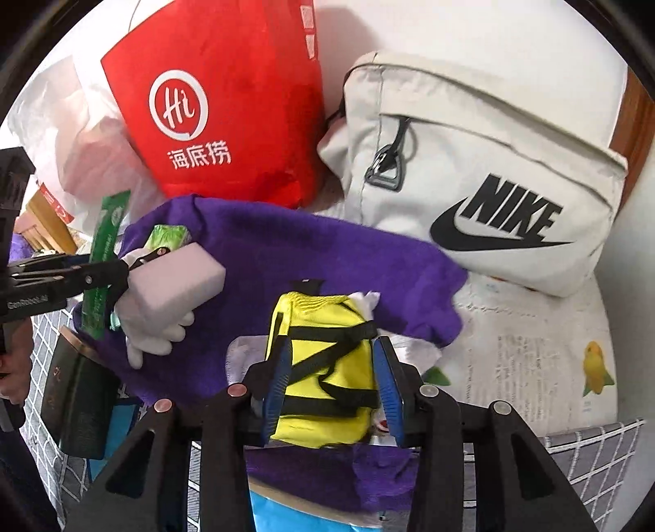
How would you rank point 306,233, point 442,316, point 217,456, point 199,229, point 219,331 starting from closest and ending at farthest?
point 217,456 < point 442,316 < point 219,331 < point 306,233 < point 199,229

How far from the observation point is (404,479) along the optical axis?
108 mm

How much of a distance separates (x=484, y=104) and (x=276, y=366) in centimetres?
22.7

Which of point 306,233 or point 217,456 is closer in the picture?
point 217,456

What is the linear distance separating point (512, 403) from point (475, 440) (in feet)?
0.467

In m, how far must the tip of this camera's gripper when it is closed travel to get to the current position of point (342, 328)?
0.031

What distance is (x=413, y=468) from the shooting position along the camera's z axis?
0.366 ft

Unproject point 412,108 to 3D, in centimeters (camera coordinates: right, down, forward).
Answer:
(6.3, -13.4, 15.8)

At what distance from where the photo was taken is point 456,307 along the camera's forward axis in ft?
0.666

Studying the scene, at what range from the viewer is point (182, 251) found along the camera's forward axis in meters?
0.201

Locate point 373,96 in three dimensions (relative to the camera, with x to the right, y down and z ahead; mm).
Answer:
(34, -156, 173)

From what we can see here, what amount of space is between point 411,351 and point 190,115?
28.2cm

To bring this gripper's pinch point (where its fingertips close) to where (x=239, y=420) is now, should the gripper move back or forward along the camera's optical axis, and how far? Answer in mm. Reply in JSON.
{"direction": "back", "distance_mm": 63}

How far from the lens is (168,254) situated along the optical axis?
7.50 inches

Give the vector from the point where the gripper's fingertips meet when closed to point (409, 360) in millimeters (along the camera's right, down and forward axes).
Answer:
(47, 15, 17)

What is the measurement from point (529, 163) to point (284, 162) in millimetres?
221

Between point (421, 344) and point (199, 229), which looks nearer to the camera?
point (421, 344)

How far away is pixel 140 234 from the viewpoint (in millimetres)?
243

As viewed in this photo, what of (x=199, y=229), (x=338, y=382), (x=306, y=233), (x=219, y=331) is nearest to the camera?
(x=338, y=382)

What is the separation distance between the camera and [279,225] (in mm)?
242

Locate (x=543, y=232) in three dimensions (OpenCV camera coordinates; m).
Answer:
(0.180, -0.040, 0.157)

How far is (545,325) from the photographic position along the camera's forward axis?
183 mm

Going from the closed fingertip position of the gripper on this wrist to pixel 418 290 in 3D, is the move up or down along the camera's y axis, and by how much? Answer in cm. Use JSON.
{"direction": "up", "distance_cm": 2.7}

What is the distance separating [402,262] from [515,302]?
0.421 ft

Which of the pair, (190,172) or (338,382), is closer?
(338,382)

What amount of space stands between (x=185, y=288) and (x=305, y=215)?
0.127 metres

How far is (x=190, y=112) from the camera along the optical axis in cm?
17.7
